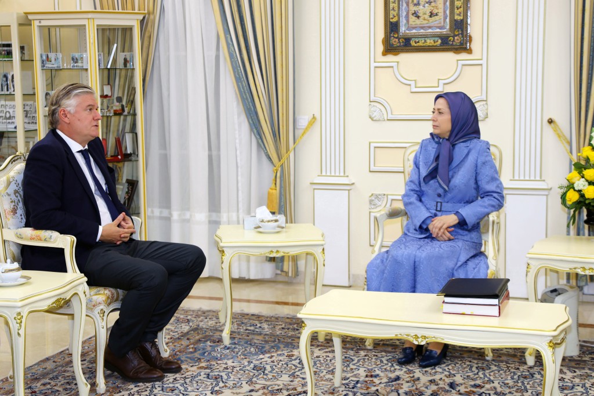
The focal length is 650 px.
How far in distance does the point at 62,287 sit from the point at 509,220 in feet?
9.88

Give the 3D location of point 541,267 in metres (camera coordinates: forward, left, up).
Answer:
(3.27, -1.22, -0.35)

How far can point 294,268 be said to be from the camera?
498 centimetres

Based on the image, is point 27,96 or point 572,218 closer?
point 572,218

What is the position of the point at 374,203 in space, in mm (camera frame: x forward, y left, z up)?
(4793, -569, -43)

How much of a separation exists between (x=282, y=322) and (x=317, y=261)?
1.97 feet

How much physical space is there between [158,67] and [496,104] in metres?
2.59

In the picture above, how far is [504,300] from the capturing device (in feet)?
8.33

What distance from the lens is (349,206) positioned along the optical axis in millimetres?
4848

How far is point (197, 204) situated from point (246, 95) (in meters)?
0.94

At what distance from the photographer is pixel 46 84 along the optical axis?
4887 millimetres

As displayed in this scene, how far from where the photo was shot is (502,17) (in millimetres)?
4395

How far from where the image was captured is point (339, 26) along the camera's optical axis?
472 cm

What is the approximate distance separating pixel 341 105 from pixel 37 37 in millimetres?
2285

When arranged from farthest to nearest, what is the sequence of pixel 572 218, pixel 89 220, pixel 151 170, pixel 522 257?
1. pixel 151 170
2. pixel 522 257
3. pixel 572 218
4. pixel 89 220

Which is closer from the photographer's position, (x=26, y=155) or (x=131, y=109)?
(x=26, y=155)

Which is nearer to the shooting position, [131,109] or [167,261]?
[167,261]

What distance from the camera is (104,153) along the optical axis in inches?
136

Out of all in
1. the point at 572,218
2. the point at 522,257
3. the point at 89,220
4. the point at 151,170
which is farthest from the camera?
the point at 151,170

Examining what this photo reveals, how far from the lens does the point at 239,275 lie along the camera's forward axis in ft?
16.7

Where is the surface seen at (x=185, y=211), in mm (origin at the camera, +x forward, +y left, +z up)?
(5234, 896, -112)

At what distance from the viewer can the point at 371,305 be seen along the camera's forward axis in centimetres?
259

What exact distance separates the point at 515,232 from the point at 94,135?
283 cm
